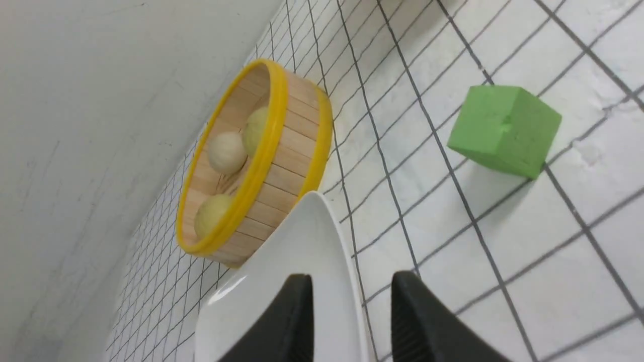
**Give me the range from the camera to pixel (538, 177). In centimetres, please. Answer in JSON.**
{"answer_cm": 24.0}

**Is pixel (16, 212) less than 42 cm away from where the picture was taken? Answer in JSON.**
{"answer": false}

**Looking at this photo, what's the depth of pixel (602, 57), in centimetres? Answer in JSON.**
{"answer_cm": 22.8}

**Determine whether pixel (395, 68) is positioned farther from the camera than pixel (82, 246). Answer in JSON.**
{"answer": false}

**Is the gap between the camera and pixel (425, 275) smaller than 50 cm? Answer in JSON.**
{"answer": true}

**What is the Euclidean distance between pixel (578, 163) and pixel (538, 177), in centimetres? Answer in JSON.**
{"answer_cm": 2.1}

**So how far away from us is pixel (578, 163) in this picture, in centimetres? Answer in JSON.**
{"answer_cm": 22.3}

